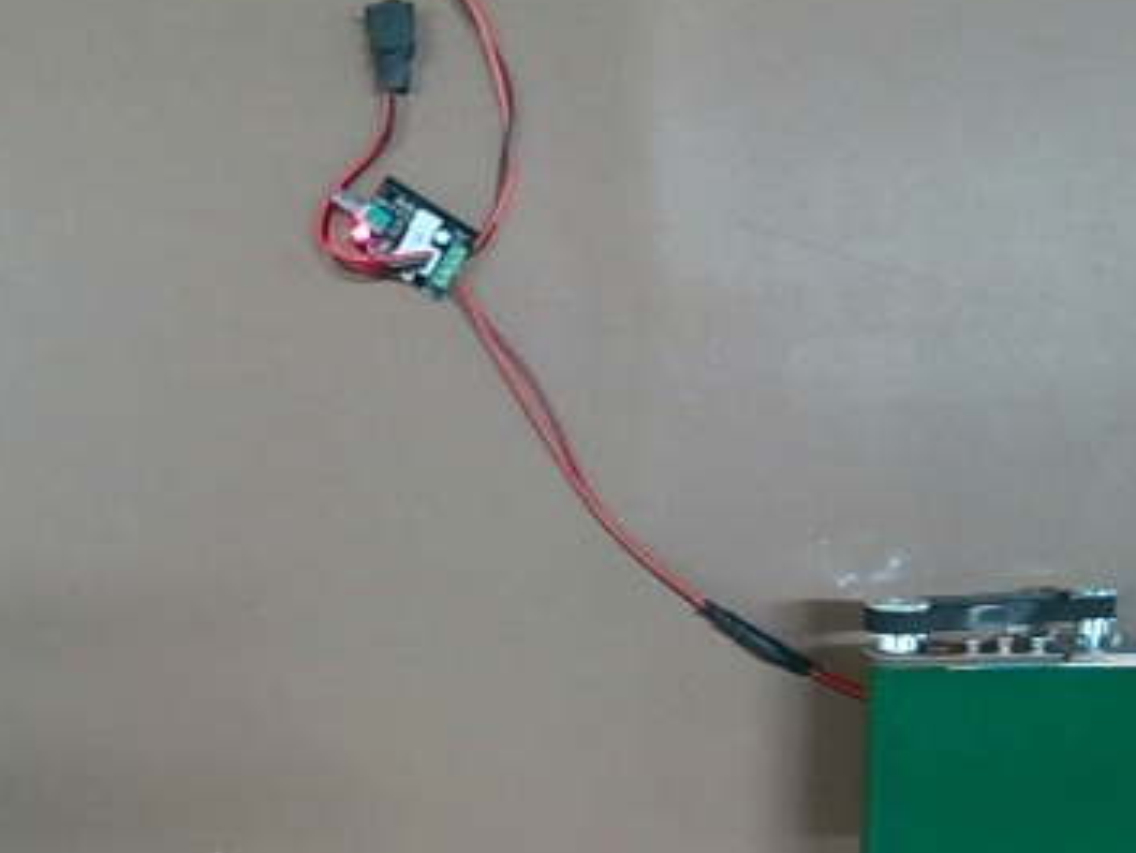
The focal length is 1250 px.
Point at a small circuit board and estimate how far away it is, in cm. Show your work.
Location: (407, 226)
Edge pixels: (362, 206), (460, 269)
Apparent span = sqrt((460 - 362)**2 + (269 - 206)**2) = 117 px
Actual span ~ 5.2 cm
Depth = focal length * actual span / apparent span = 1250 * 5.2 / 117 = 55.6 cm
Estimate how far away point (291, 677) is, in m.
0.601
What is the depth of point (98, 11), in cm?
55.0
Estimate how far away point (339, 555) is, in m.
0.591
